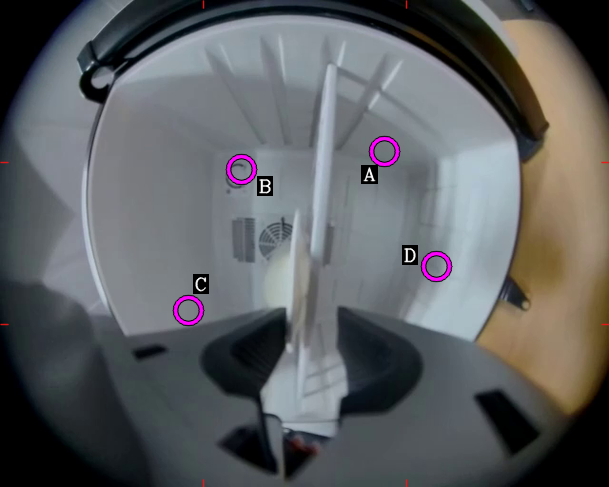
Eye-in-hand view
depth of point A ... 18.4 centimetres
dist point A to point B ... 24.1 centimetres
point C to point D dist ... 39.2 centimetres
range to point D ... 17.9 centimetres
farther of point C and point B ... point B
